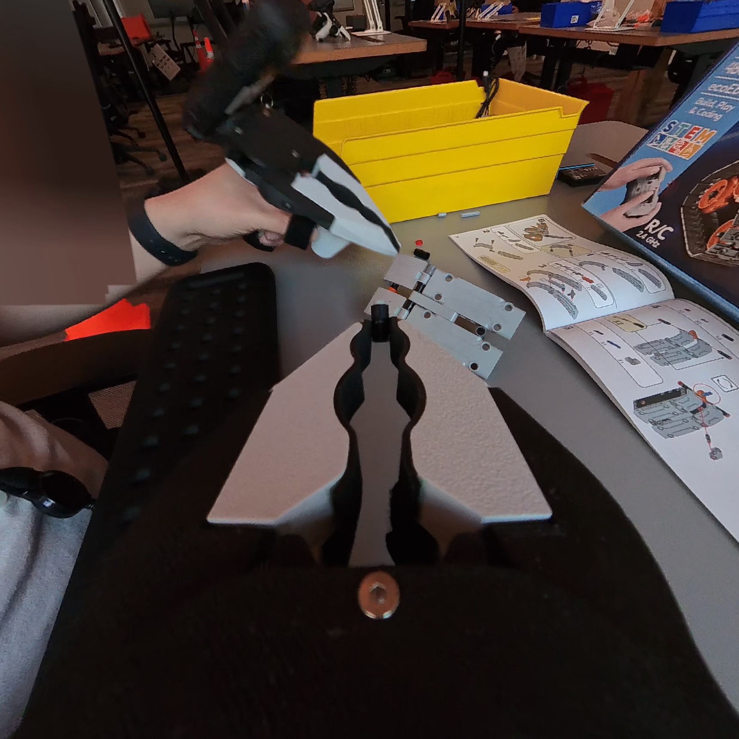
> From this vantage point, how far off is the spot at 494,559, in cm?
6 centimetres.
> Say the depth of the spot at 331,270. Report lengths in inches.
14 inches.
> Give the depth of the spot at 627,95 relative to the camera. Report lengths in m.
2.63 metres.
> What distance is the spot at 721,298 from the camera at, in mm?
228 millimetres.
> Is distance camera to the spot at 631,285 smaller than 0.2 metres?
No.
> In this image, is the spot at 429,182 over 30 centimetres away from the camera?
Yes.
